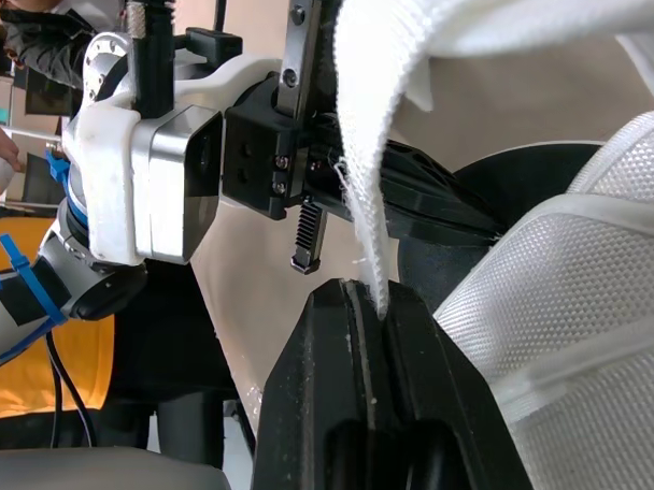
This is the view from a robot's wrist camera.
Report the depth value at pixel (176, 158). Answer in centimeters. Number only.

11.1

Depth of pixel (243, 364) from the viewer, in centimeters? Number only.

31.2

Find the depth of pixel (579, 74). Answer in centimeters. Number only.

14.6

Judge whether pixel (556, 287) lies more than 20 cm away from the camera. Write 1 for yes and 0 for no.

0

